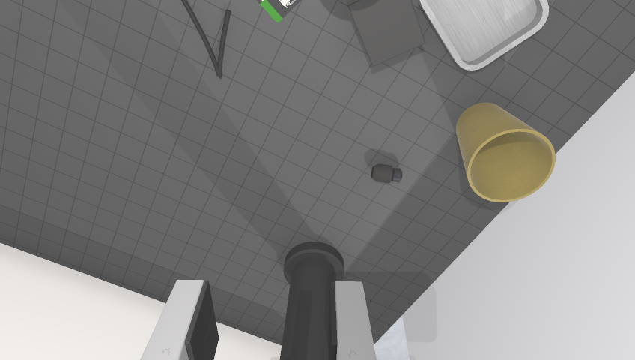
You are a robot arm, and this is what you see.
the plug at (386, 173) camera range (cm): 52.0
the tray at (484, 26) or the spot at pixel (278, 285) in front: tray at (484, 26)
the spot at pixel (126, 333) depth value (cm): 62.1
the cup at (505, 155) observed depth (cm): 48.5
the cup at (505, 155)–the spot at pixel (191, 142) distance (cm): 38.1
